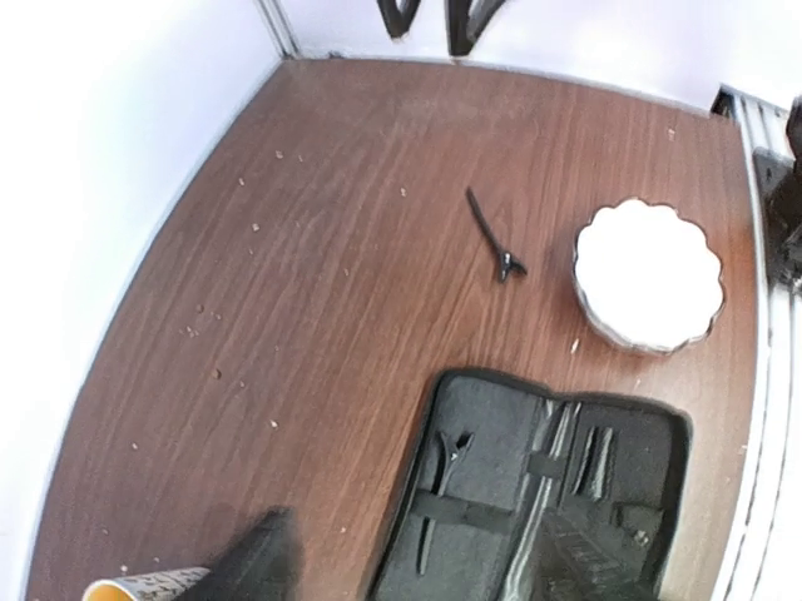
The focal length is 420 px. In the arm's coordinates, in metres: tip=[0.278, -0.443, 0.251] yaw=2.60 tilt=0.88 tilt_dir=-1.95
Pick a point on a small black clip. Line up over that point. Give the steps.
Small black clip: at (508, 262)
Spot straight below the gripper: (469, 509)
Error right in the picture ≈ 0.043 m
Error up in the picture ≈ 0.212 m
Picture right, in the arm's axes = (cos(yaw), sin(yaw)) = (cos(2.60), sin(2.60)) = (-0.857, 0.516)
Picture up, in the arm's axes = (-sin(yaw), cos(yaw)) = (-0.516, -0.857)
Move = error right × picture right + error up × picture up = 0.043 × (-0.857, 0.516) + 0.212 × (-0.516, -0.857) = (-0.146, -0.159) m
New position = tip + move = (0.278, -0.443) + (-0.146, -0.159) = (0.132, -0.602) m
Distance to move = √((-0.146)² + (-0.159)²) = 0.216 m
Lined up before moving (within 0.02 m)? 0.216 ≥ 0.02, so no
